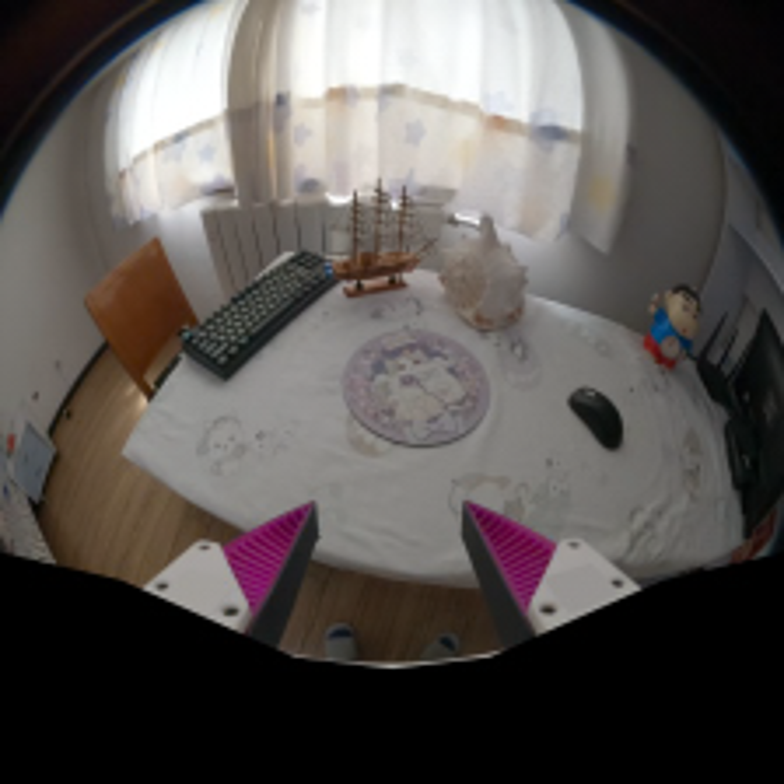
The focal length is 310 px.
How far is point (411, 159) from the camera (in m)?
0.623
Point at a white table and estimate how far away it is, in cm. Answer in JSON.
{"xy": [316, 474], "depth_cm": 36.1}
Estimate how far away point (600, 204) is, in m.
0.545
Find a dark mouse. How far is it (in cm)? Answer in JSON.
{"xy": [596, 418], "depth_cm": 41.1}
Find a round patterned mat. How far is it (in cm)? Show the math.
Pixel: (414, 383)
Endpoints: (344, 388), (488, 388)
Apparent span = 488 − 344 = 144 px
True span ≈ 21.9 cm
Depth = focal length × true span ÷ apparent span = 310 × 21.9 ÷ 144 = 47.1 cm
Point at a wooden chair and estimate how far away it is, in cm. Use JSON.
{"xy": [145, 309], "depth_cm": 70.5}
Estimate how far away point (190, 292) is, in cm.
127.1
